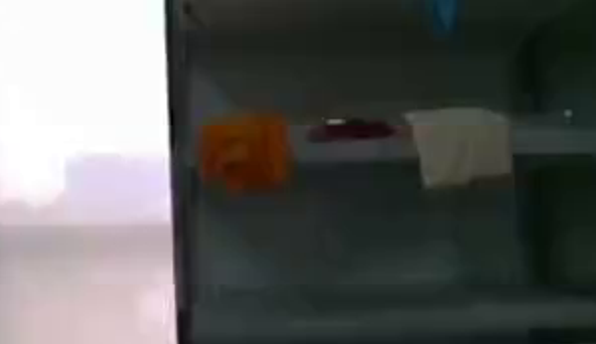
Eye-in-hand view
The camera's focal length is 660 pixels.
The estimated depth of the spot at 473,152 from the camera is 4.6 ft.
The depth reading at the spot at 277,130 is 4.4 ft.
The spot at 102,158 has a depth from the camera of 6.1 ft.
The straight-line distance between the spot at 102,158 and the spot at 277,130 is 2.4 ft.
